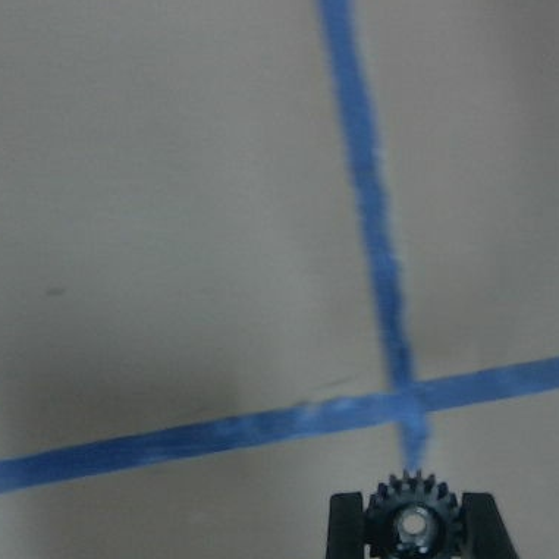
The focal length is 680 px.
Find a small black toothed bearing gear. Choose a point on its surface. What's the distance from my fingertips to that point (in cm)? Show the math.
Where the fingertips would meet: pixel (411, 535), depth ~ 16.0 cm
Small black toothed bearing gear: pixel (411, 515), depth ~ 14.6 cm
Ahead = object depth - fingertip depth = 14.6 - 16.0 = -1.4 cm
Right of the fingertips ~ -0.1 cm
Down from the fingertips ~ -1.0 cm
Distance = sqrt(ahead**2 + right**2 + down**2) = sqrt((-1.4)**2 + (-0.1)**2 + (-1.0)**2) = 1.7 cm
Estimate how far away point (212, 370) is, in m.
0.200
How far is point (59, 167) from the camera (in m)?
0.188
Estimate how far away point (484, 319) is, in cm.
20.4
